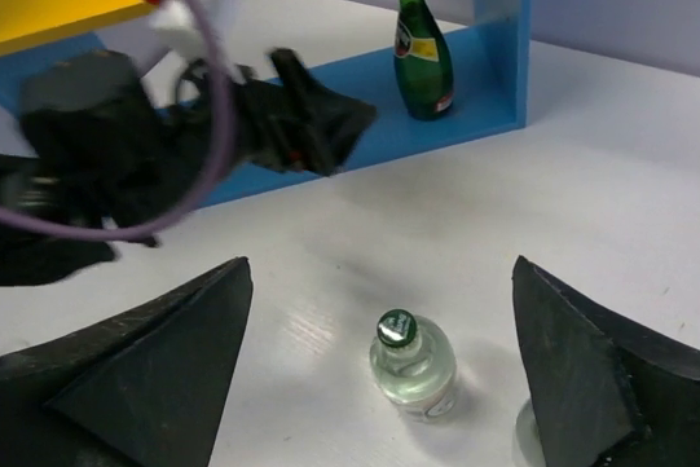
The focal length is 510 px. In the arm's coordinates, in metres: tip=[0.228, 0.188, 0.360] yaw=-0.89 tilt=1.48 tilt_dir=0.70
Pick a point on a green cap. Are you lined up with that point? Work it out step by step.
Green cap: pixel (396, 329)
Going straight down, the gripper lands at: (473, 459)
Offset right in the image ≈ -0.034 m
Offset up in the image ≈ 0.055 m
Image right, in the arm's axes = (cos(yaw), sin(yaw)) = (cos(-0.89), sin(-0.89)) = (0.629, -0.777)
Image up, in the arm's axes = (-sin(yaw), cos(yaw)) = (0.777, 0.629)
Move = offset right × image right + offset up × image up = -0.034 × (0.629, -0.777) + 0.055 × (0.777, 0.629) = (0.021, 0.061) m
Target = tip + move = (0.228, 0.188) + (0.021, 0.061) = (0.249, 0.249) m
Length of the move = √(0.021² + 0.061²) = 0.065 m
Lined up (within 0.02 m)? 0.065 ≥ 0.02, so no
